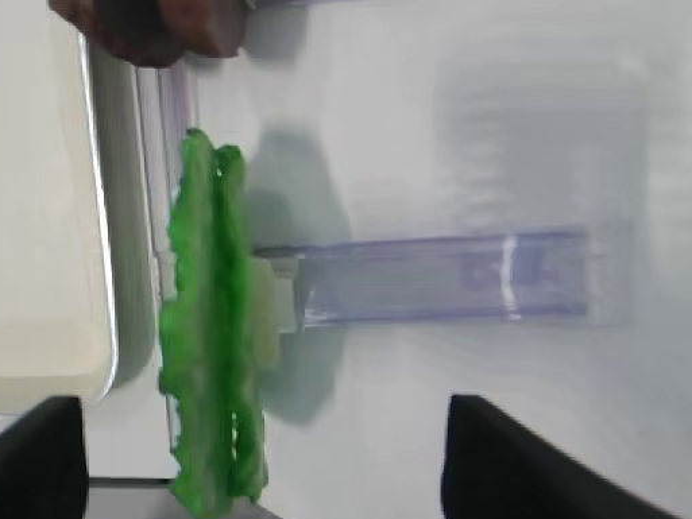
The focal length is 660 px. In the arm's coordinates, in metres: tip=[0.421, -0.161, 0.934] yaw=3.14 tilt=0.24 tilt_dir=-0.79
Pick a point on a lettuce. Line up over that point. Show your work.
Lettuce: pixel (213, 349)
Going straight down, the gripper lands at: (325, 286)
Offset right in the image: about -0.021 m
Offset up in the image: about 0.003 m
Image right, in the arm's axes = (cos(yaw), sin(yaw)) = (cos(3.14), sin(3.14)) = (-1.000, 0.002)
Image up, in the arm's axes = (-sin(yaw), cos(yaw)) = (-0.002, -1.000)
Move = offset right * image right + offset up * image up = -0.021 * (-1.000, 0.002) + 0.003 * (-0.002, -1.000) = (0.021, -0.003) m
Goal = tip + move = (0.421, -0.161) + (0.021, -0.003) = (0.442, -0.164) m
Length of the move = sqrt(0.021^2 + (-0.003)^2) = 0.021 m
Lined up to begin with (within 0.02 m)? 0.021 >= 0.02, so no
